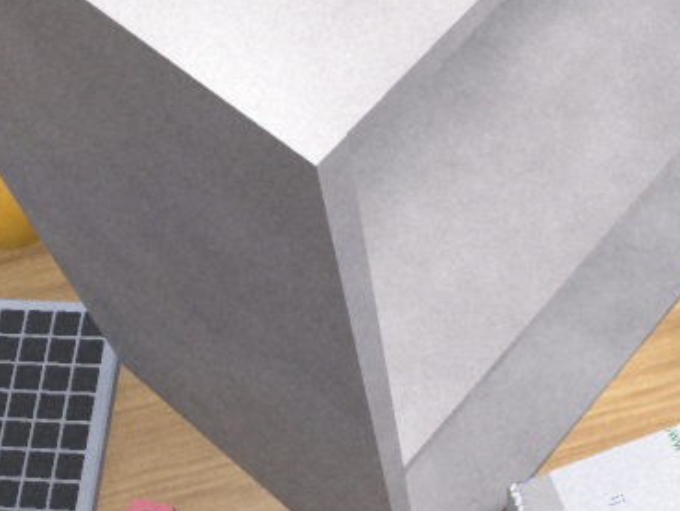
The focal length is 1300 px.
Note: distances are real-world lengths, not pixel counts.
the spot at pixel (91, 462) → the spot at pixel (585, 415) length ... 30.5 cm.
the spot at pixel (91, 462) observed depth ... 80.0 cm.
the spot at pixel (585, 415) depth ... 79.8 cm.
viewer distance to the spot at pixel (494, 415) ... 79.3 cm.
the spot at pixel (559, 91) depth from viewpoint ... 59.5 cm.
farthest of the spot at pixel (13, 216) and the spot at pixel (105, 248) ... The spot at pixel (13, 216).
the spot at pixel (124, 137) camera distance ... 39.8 cm.
Distance (the spot at pixel (105, 248), the spot at pixel (494, 415)) ... 31.7 cm.
